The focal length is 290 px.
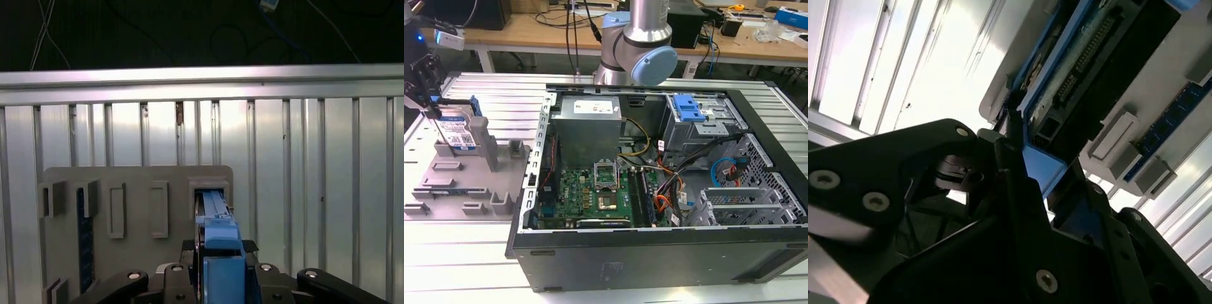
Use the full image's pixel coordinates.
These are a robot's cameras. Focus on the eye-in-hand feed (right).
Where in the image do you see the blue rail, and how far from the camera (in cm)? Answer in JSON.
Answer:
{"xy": [1041, 163], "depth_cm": 11.9}

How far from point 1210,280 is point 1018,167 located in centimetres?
43.3

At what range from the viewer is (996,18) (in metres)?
0.240

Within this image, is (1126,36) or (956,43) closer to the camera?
(1126,36)

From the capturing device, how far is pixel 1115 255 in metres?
0.081

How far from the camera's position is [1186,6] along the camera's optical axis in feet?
0.291

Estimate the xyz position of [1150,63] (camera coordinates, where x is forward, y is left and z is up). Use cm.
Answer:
(24.6, -12.3, 7.7)

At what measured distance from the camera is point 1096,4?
4.42 inches

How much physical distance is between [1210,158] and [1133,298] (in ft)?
0.969

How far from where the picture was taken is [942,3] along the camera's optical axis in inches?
9.31

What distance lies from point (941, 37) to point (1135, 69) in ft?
0.637

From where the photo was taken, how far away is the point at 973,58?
25.6 cm

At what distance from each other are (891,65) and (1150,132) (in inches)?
9.88

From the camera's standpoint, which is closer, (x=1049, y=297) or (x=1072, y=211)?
(x=1049, y=297)

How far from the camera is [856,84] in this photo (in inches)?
10.58

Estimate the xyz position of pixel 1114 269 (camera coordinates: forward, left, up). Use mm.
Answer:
(77, -29, -32)

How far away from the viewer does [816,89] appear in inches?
10.68

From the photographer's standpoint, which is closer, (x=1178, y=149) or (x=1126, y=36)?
(x=1126, y=36)
